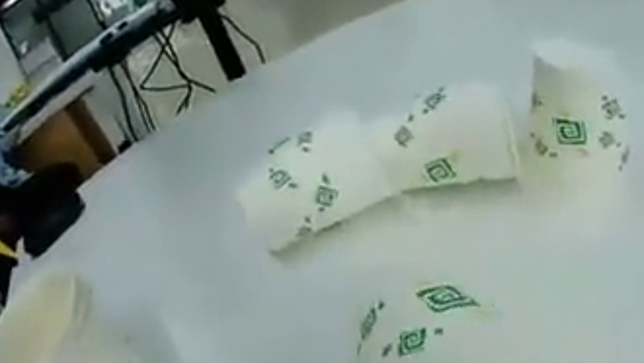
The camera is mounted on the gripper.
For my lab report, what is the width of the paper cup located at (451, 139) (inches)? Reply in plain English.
The paper cup located at (451, 139): about 3.0 inches.
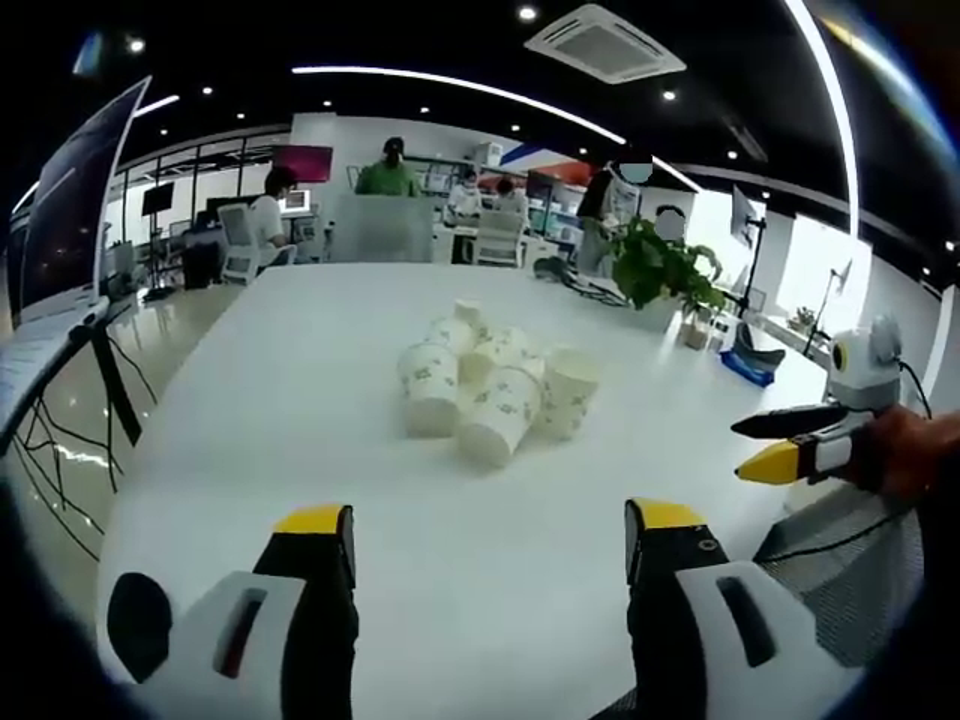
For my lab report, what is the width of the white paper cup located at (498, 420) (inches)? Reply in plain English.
The white paper cup located at (498, 420): about 2.1 inches.
